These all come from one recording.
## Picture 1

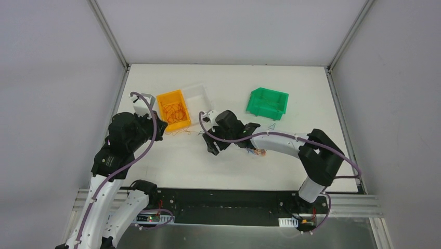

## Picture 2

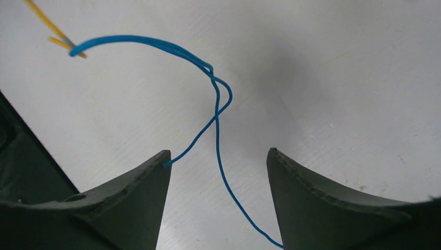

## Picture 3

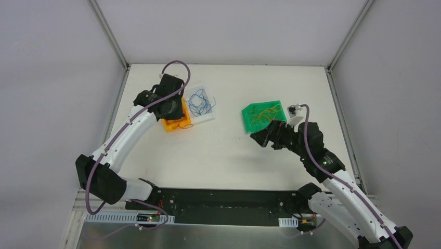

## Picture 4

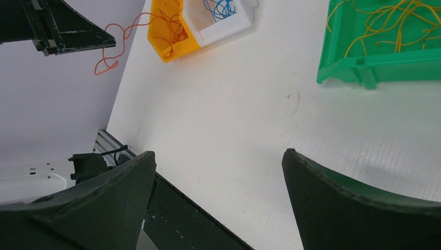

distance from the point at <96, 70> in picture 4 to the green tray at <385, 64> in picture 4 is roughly 0.77 m
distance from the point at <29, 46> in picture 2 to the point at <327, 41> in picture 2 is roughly 0.29 m
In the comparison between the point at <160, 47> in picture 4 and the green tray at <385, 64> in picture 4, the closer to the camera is the green tray at <385, 64> in picture 4.
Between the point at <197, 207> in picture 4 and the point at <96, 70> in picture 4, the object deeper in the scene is the point at <96, 70> in picture 4.
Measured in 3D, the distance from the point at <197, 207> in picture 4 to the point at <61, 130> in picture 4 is 0.57 m.
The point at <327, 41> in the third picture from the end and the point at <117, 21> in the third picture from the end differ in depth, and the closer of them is the point at <327, 41> in the third picture from the end.
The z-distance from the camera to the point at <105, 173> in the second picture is 0.24 m.
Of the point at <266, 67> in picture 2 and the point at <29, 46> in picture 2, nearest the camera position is the point at <266, 67> in picture 2.
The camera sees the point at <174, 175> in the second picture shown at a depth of 0.22 m.
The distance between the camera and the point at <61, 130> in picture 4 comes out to 0.71 m.
